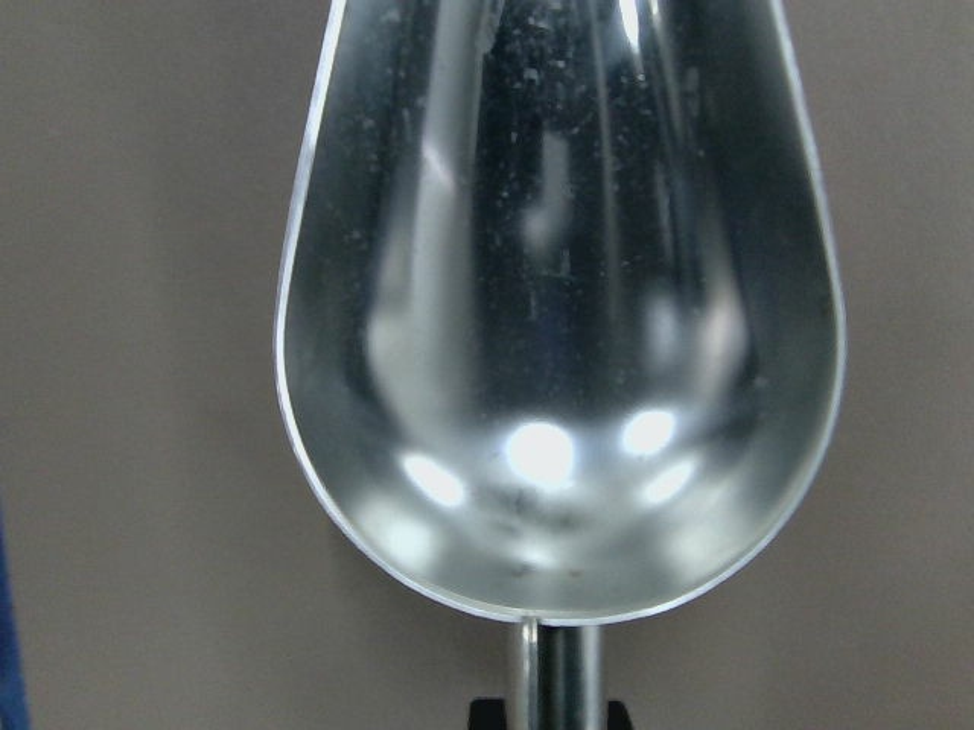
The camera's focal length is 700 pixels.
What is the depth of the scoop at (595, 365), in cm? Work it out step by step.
Real size ≈ 12.7 cm
Edge pixels: (277, 365), (842, 365)
Apparent size = 842 − 277 = 565 px
Distance from the camera = focal length × real size ÷ apparent size = 700 × 12.7 ÷ 565 = 15.7 cm
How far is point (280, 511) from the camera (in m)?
0.17
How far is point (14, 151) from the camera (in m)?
0.16
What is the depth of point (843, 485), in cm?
17.5
